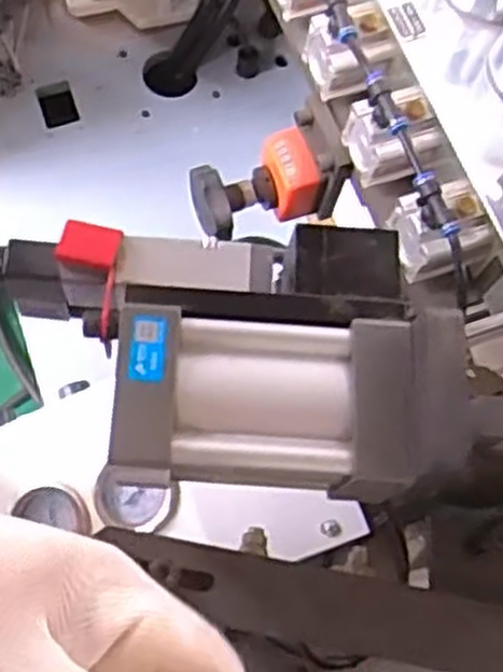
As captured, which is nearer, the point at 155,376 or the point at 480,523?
the point at 155,376

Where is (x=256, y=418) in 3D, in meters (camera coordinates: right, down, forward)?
(0.002, 0.037, 0.401)

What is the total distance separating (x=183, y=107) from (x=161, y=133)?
0.035 meters

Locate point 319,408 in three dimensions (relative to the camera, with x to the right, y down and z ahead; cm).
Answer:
(3.1, 3.3, 40.4)

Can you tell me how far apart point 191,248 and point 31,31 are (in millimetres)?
572

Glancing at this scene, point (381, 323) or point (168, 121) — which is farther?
point (168, 121)

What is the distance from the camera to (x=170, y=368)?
1.284 ft

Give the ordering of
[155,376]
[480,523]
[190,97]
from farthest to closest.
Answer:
[190,97], [480,523], [155,376]

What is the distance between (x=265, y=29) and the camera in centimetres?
91.5

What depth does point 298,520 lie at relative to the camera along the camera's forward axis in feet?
1.851

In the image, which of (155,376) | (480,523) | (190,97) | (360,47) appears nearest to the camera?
(155,376)

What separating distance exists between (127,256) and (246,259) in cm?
5.8

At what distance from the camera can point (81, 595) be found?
0.216m

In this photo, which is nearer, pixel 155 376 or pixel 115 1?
pixel 155 376

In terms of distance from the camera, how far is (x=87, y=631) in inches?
8.44

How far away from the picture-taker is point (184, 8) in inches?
35.02

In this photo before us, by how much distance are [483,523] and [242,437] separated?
136mm

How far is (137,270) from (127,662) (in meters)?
0.231

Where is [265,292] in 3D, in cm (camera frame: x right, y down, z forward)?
(0.7, -2.1, 41.5)

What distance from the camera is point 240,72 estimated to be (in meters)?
0.877

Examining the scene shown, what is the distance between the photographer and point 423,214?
0.505 metres

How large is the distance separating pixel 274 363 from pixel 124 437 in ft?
0.259

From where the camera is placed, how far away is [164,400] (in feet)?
1.273
